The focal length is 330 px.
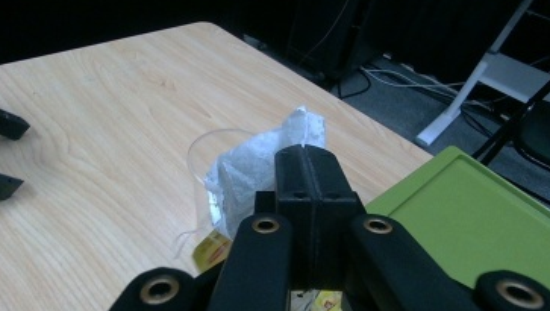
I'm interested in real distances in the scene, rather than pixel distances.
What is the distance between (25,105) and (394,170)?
0.448 meters

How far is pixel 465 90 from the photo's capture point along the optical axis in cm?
166.4

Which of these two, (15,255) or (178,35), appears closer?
(15,255)

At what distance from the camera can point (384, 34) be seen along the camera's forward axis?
74.85 inches

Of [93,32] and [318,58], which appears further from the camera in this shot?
[318,58]

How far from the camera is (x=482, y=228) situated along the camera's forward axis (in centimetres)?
19.8

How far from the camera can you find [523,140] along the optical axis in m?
0.918

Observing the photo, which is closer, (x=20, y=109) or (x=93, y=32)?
(x=20, y=109)

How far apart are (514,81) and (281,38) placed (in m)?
1.113

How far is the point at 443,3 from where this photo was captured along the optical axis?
5.877 ft

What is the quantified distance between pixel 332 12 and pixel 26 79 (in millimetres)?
1355

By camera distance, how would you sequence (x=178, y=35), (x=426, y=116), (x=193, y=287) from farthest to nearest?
(x=426, y=116) → (x=178, y=35) → (x=193, y=287)

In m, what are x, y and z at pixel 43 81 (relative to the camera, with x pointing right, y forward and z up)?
(-0.292, 0.408, 0.094)

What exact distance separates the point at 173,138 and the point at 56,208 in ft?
0.455

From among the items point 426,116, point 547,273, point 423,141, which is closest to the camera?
point 547,273

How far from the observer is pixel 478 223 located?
0.657ft

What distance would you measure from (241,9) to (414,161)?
45.55 inches

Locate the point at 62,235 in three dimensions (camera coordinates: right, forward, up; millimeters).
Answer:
(-176, 268, -67)

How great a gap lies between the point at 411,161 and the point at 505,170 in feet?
4.929

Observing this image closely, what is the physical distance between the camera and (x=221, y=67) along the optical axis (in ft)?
1.718

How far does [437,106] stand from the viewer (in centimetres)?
192.4

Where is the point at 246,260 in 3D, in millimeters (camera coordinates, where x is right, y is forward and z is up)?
(-5, 62, -20)

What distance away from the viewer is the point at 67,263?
0.831 ft
